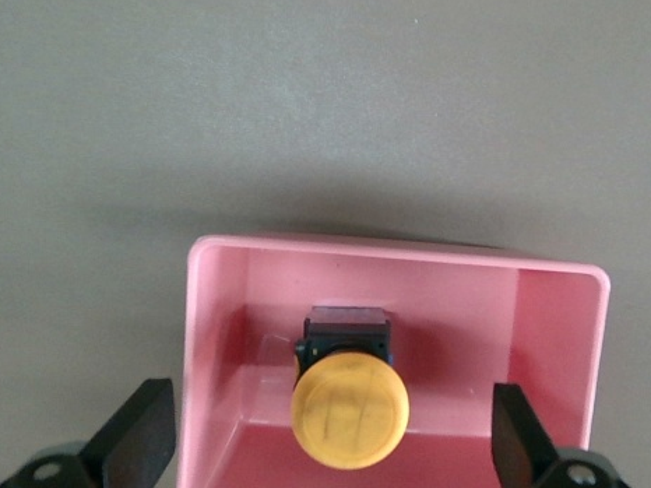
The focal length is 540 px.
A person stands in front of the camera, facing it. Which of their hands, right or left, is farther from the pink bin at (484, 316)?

right

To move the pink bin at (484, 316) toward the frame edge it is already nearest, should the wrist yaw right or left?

left

